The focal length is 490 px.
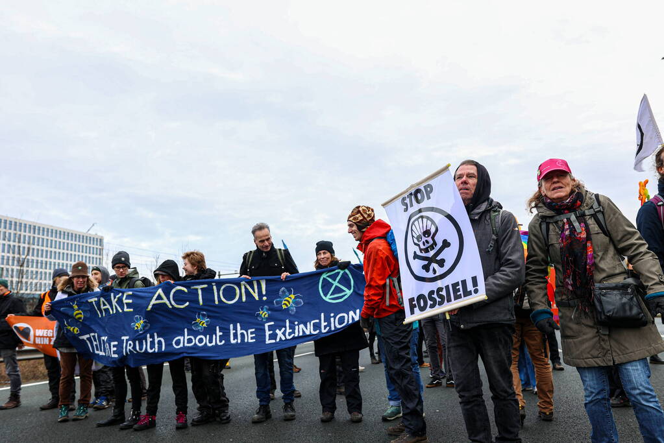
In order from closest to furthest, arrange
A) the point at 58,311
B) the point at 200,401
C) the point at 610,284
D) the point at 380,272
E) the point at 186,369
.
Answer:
the point at 610,284 → the point at 380,272 → the point at 200,401 → the point at 58,311 → the point at 186,369

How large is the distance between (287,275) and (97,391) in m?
3.85

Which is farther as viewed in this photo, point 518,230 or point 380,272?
point 380,272

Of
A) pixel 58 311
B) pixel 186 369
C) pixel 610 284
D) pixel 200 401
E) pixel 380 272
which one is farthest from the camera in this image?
pixel 186 369

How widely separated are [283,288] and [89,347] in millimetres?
2840

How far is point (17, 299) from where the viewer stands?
8656 mm

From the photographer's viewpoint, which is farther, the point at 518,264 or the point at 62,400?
the point at 62,400

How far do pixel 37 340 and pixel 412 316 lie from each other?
6973mm

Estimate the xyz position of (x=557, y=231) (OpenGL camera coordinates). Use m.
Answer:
(1.53, -0.07, -3.29)

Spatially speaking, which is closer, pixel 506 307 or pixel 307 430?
pixel 506 307

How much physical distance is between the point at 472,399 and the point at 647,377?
1.09 meters

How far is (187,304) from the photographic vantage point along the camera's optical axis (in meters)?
6.16

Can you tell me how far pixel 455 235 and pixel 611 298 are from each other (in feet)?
3.46

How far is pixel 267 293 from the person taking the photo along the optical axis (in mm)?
6223

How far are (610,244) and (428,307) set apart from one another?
1294mm

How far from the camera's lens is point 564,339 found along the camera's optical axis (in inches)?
126

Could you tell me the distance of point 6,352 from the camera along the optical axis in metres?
8.07

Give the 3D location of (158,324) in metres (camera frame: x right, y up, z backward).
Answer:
(-2.18, -1.30, -6.10)

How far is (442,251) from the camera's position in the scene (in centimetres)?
362

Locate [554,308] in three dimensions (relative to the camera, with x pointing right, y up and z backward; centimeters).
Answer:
(248, -97, -541)

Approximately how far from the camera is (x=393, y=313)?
4746 mm

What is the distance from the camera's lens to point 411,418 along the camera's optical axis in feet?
14.5

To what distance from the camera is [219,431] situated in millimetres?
5277
